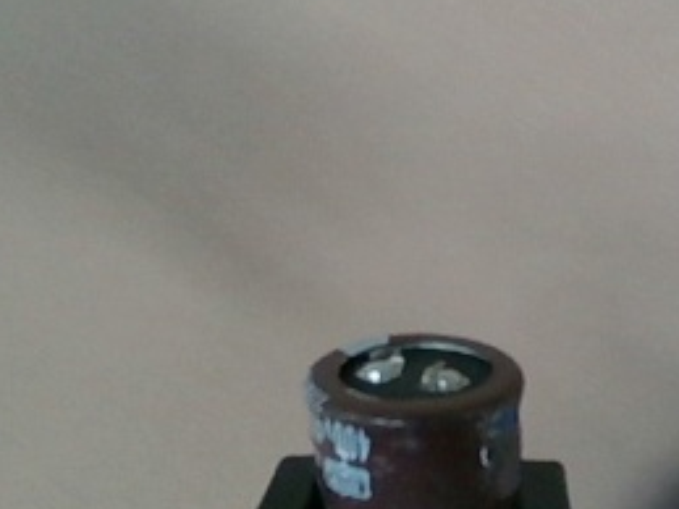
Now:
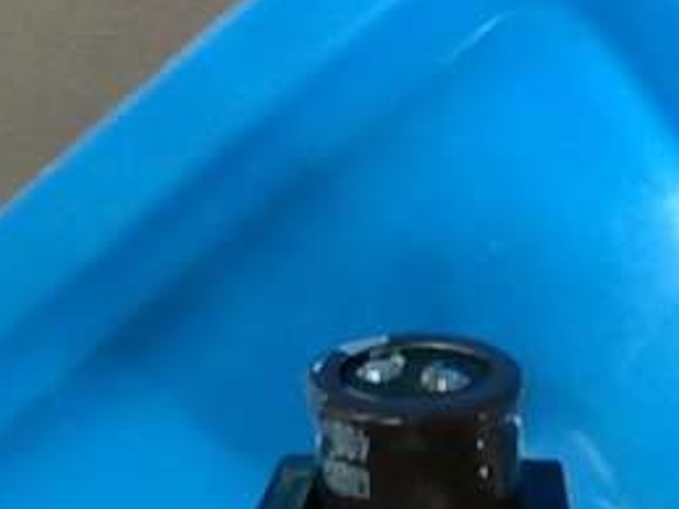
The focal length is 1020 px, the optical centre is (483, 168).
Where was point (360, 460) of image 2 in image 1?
moved
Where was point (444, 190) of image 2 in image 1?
out of view
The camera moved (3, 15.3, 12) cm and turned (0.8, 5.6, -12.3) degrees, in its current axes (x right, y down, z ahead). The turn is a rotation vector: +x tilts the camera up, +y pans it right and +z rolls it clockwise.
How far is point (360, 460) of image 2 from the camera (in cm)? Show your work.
In image 1: it moved, so can't triangulate
Depth ≈ 13.0 cm
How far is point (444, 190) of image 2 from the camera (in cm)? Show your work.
In image 1: out of view, so can't triangulate
Depth ≈ 17.1 cm
